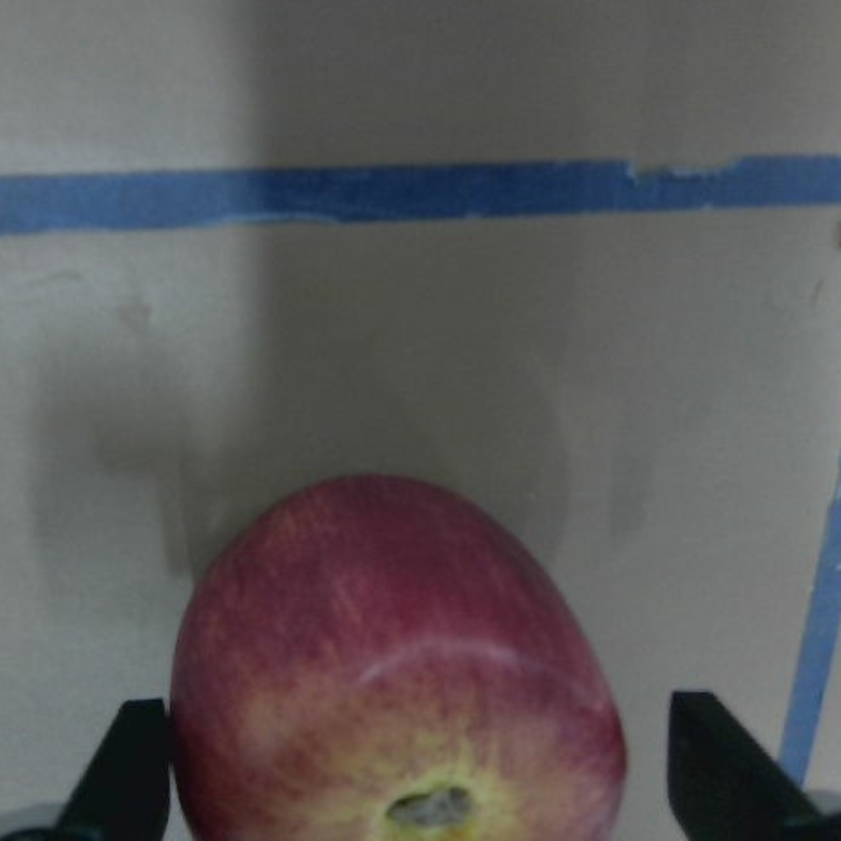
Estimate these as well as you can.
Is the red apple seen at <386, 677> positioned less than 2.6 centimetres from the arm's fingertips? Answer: No
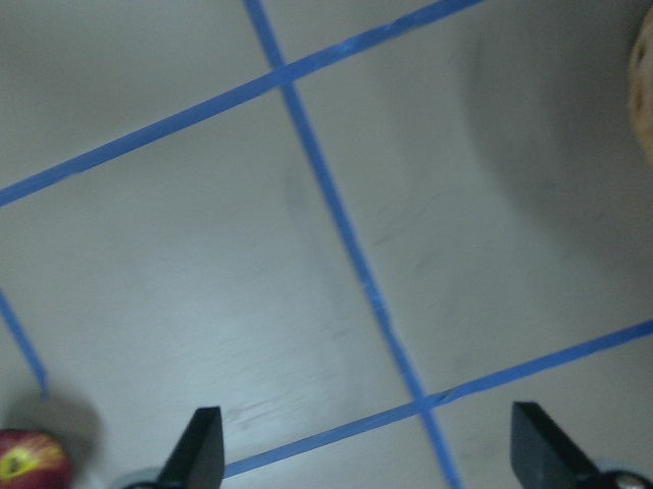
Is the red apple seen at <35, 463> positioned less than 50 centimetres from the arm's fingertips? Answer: Yes
